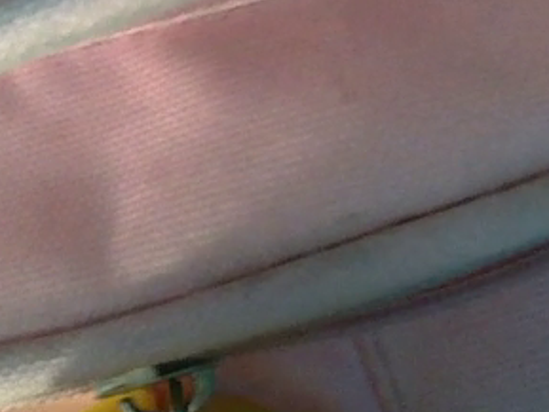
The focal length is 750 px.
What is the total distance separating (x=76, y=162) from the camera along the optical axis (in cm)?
7.2

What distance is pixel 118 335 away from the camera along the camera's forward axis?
0.07m

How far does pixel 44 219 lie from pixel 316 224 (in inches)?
1.07

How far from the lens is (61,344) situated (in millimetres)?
74

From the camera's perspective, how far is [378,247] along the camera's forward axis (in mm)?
76

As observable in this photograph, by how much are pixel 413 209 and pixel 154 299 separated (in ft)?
0.09

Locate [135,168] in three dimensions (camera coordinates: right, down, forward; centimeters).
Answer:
(-1.4, -0.4, 7.3)

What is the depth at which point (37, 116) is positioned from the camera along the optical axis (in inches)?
2.81

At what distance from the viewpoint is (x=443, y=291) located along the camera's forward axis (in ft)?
0.28

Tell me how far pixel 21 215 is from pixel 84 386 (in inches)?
0.73

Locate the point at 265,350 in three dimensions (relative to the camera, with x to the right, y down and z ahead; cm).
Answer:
(-0.1, 1.6, 8.3)

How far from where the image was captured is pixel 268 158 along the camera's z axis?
0.240 ft

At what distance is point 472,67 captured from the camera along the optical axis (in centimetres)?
7.4

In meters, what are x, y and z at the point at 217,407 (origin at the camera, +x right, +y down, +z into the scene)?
(-0.007, 0.023, 0.086)

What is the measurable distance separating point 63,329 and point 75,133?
20 millimetres

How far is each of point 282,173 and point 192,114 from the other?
0.01m

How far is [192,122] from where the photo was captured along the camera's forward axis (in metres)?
0.07
